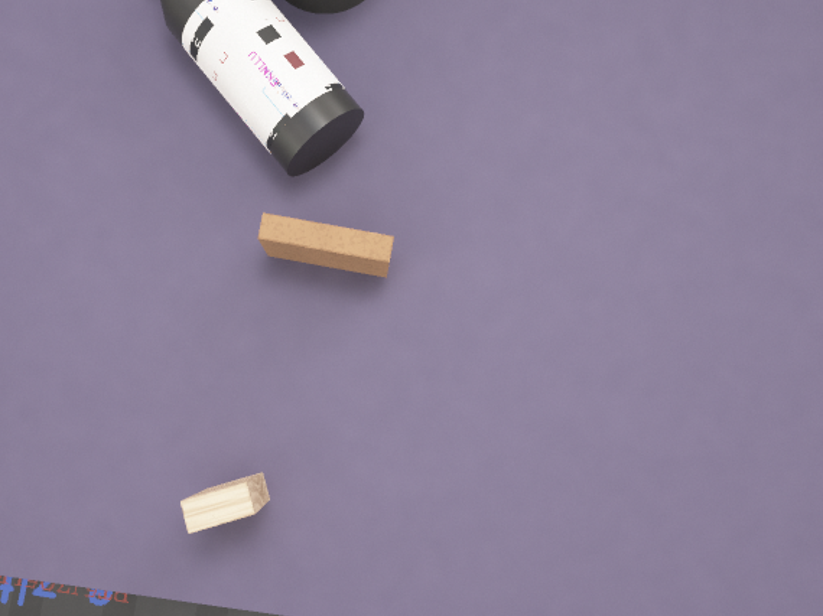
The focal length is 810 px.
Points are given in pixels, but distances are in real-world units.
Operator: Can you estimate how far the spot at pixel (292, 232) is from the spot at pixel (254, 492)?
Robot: 0.134 meters
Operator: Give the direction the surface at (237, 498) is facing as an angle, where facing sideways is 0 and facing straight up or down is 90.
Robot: 90°
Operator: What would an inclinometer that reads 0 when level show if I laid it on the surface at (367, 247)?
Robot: 0°
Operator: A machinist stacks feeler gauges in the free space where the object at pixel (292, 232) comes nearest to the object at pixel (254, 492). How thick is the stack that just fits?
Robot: 0.121 meters
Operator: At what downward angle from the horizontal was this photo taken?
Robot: 82°
